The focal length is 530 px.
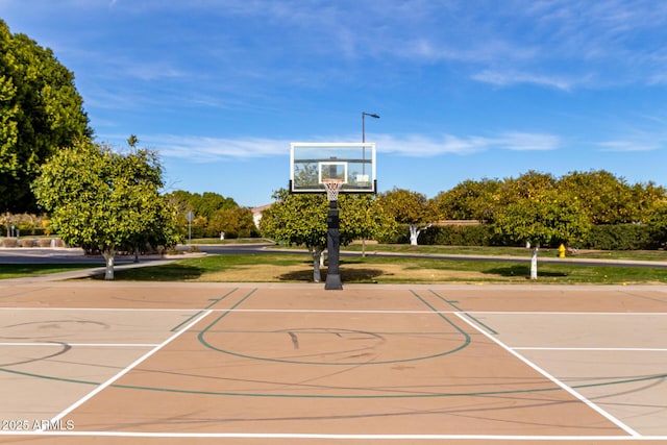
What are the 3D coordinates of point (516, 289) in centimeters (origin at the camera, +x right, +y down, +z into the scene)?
(750, 274, 2186)

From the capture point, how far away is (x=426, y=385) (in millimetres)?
8258

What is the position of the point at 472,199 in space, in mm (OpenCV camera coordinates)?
(20397, -3361, 78125)

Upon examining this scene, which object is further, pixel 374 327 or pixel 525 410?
pixel 374 327

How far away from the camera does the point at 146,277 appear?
87.1 feet

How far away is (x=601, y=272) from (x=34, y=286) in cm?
2862

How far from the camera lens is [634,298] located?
1892 cm

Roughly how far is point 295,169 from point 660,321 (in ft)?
45.7

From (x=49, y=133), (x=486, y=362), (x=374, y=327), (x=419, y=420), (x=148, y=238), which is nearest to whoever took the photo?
(x=419, y=420)

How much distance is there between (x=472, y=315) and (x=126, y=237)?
1447 centimetres

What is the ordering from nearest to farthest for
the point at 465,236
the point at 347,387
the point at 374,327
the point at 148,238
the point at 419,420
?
1. the point at 419,420
2. the point at 347,387
3. the point at 374,327
4. the point at 148,238
5. the point at 465,236

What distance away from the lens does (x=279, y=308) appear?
16078 millimetres

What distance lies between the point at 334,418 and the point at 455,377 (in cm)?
275

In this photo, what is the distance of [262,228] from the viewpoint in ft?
78.6

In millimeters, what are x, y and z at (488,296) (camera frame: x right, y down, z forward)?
(5695, 2723, 19609)

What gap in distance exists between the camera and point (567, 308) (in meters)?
16.5

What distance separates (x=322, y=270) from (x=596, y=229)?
31.9m

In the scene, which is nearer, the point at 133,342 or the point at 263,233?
the point at 133,342

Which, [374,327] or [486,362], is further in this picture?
[374,327]

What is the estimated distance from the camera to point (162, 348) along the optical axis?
10.6 meters

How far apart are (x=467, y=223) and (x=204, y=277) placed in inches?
1721

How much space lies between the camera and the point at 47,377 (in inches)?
333

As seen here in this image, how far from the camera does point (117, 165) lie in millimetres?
23344
